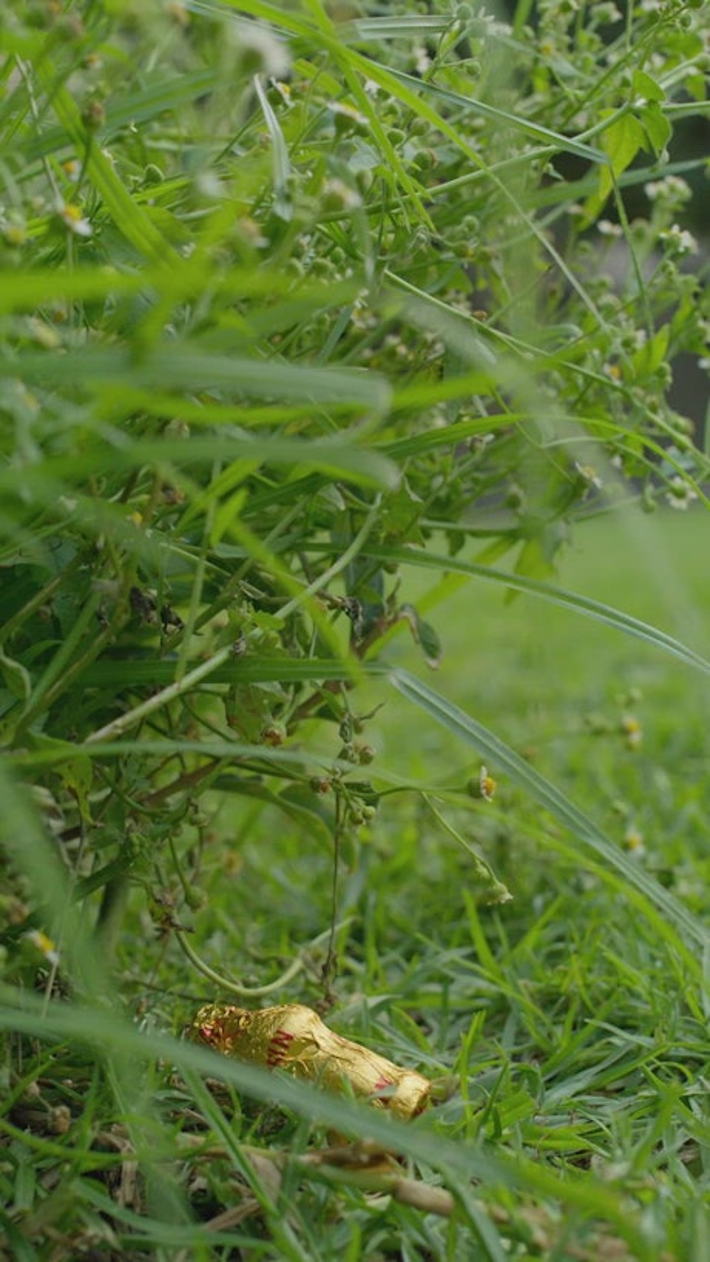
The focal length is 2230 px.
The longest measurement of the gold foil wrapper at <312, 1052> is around 2.6 inches.
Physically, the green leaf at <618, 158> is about 1.3 inches in length.
